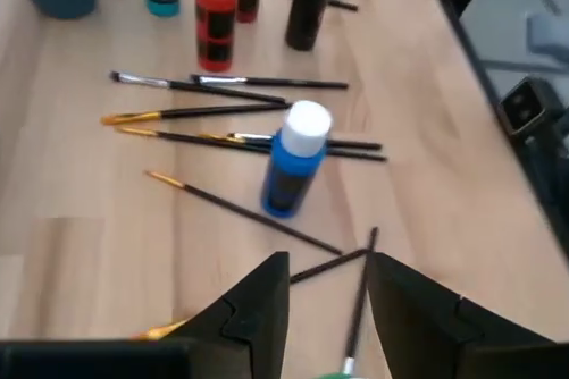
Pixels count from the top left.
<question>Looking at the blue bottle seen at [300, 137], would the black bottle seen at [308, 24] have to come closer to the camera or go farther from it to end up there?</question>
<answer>closer</answer>
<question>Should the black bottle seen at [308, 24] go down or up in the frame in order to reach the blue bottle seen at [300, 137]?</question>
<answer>down</answer>
